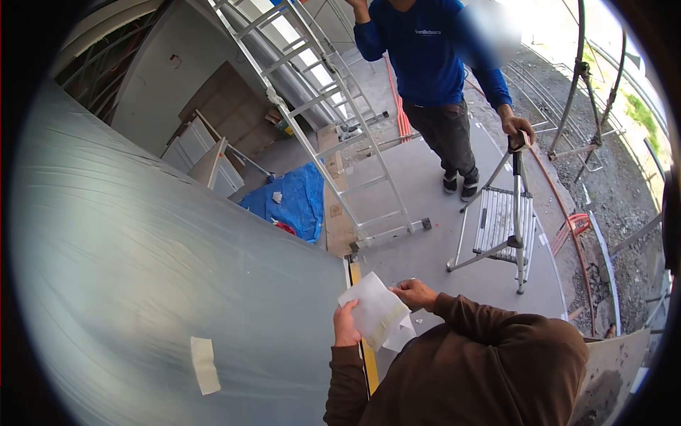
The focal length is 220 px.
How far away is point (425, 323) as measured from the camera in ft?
3.980

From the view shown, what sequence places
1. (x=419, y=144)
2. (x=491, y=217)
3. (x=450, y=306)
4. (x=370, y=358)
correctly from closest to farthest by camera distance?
(x=450, y=306), (x=491, y=217), (x=370, y=358), (x=419, y=144)

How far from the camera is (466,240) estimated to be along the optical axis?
3.850 ft

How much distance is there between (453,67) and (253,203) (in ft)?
7.939

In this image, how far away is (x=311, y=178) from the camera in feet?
7.207

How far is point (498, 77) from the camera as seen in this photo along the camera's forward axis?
44.0cm

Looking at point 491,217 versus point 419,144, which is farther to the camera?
point 419,144

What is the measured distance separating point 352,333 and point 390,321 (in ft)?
0.322

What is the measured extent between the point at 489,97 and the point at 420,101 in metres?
0.400

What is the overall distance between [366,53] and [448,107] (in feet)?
1.389

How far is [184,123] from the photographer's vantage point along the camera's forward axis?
2388mm

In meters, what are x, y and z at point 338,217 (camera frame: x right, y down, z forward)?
(-0.070, -0.021, 1.812)

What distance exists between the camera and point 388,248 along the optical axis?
60.05 inches

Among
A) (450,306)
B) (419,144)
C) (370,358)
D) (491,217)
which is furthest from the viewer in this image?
(419,144)

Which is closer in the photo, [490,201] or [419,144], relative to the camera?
[490,201]

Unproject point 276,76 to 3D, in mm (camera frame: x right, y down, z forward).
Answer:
(-686, -1406, 1716)

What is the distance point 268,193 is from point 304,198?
0.568m

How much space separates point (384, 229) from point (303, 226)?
2.563 feet

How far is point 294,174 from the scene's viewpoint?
7.761ft

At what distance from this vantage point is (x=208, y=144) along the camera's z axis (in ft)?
7.425

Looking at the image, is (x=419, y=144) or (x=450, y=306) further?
(x=419, y=144)

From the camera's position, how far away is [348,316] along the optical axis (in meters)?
0.481

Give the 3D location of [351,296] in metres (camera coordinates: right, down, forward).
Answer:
(0.011, 0.204, 0.554)
